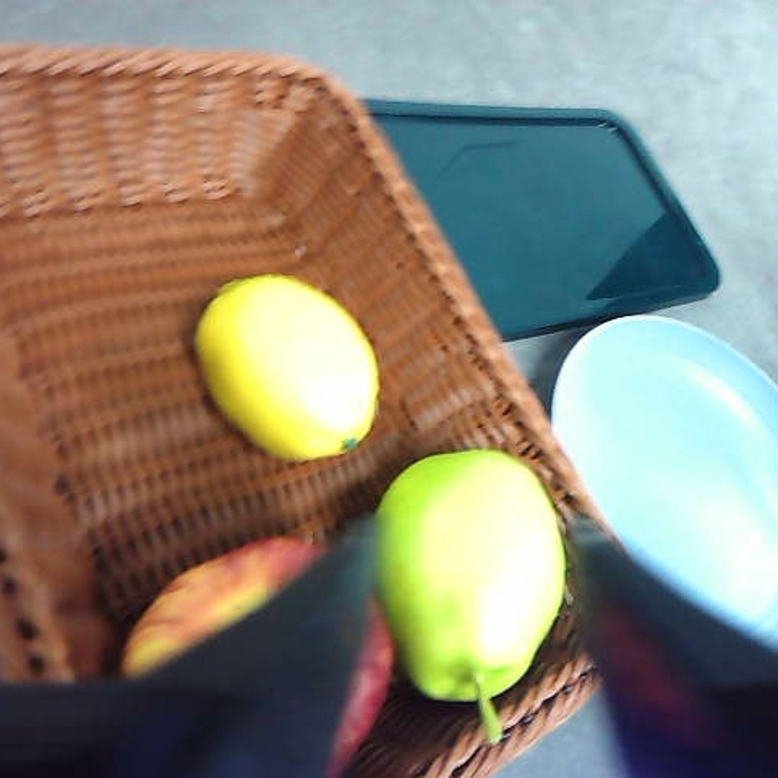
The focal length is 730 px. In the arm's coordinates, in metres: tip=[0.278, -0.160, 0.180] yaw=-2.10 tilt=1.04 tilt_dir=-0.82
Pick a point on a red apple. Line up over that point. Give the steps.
Red apple: pixel (213, 598)
Where the gripper would land: (269, 719)
Error right in the picture ≈ -0.032 m
Error up in the picture ≈ 0.014 m
Picture right, in the arm's axes = (cos(yaw), sin(yaw)) = (cos(-2.10), sin(-2.10)) = (-0.505, -0.863)
Picture up, in the arm's axes = (-sin(yaw), cos(yaw)) = (0.863, -0.505)
Move = error right · picture right + error up · picture up = -0.032 · (-0.505, -0.863) + 0.014 · (0.863, -0.505) = (0.028, 0.021) m
Target = tip + move = (0.278, -0.160) + (0.028, 0.021) = (0.306, -0.139) m
Length of the move = √(0.028² + 0.021²) = 0.035 m
Lined up to begin with (within 0.02 m)? 0.035 ≥ 0.02, so no
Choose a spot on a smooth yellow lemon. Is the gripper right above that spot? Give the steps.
Smooth yellow lemon: pixel (287, 367)
Where the gripper would land: (269, 719)
Error right in the picture ≈ -0.023 m (measured in the arm's xy plane; from this camera angle, the point appears right of the landing spot)
Error up in the picture ≈ 0.102 m
Picture right, in the arm's axes = (cos(yaw), sin(yaw)) = (cos(-2.10), sin(-2.10)) = (-0.505, -0.863)
Picture up, in the arm's axes = (-sin(yaw), cos(yaw)) = (0.863, -0.505)
Move = error right · picture right + error up · picture up = -0.023 · (-0.505, -0.863) + 0.102 · (0.863, -0.505) = (0.100, -0.032) m
Target = tip + move = (0.278, -0.160) + (0.100, -0.032) = (0.378, -0.192) m
Length of the move = √(0.100² + (-0.032)²) = 0.105 m
Lined up (within 0.02 m)? 0.105 ≥ 0.02, so no
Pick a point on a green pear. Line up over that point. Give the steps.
Green pear: pixel (467, 568)
Where the gripper would land: (269, 719)
Error right in the picture ≈ 0.043 m
Error up in the picture ≈ 0.036 m
Picture right, in the arm's axes = (cos(yaw), sin(yaw)) = (cos(-2.10), sin(-2.10)) = (-0.505, -0.863)
Picture up, in the arm's axes = (-sin(yaw), cos(yaw)) = (0.863, -0.505)
Move = error right · picture right + error up · picture up = 0.043 · (-0.505, -0.863) + 0.036 · (0.863, -0.505) = (0.009, -0.055) m
Target = tip + move = (0.278, -0.160) + (0.009, -0.055) = (0.287, -0.215) m
Length of the move = √(0.009² + (-0.055)²) = 0.056 m
Lined up to begin with (within 0.02 m)? 0.056 ≥ 0.02, so no
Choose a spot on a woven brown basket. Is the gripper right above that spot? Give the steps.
Woven brown basket: pixel (93, 180)
Where the gripper would land: (269, 719)
Error right in the picture ≈ -0.109 m
Error up in the picture ≈ 0.197 m
Picture right, in the arm's axes = (cos(yaw), sin(yaw)) = (cos(-2.10), sin(-2.10)) = (-0.505, -0.863)
Picture up, in the arm's axes = (-sin(yaw), cos(yaw)) = (0.863, -0.505)
Move = error right · picture right + error up · picture up = -0.109 · (-0.505, -0.863) + 0.197 · (0.863, -0.505) = (0.225, -0.005) m
Target = tip + move = (0.278, -0.160) + (0.225, -0.005) = (0.503, -0.165) m
Length of the move = √(0.225² + (-0.005)²) = 0.225 m
Lined up (within 0.02 m)? 0.225 ≥ 0.02, so no
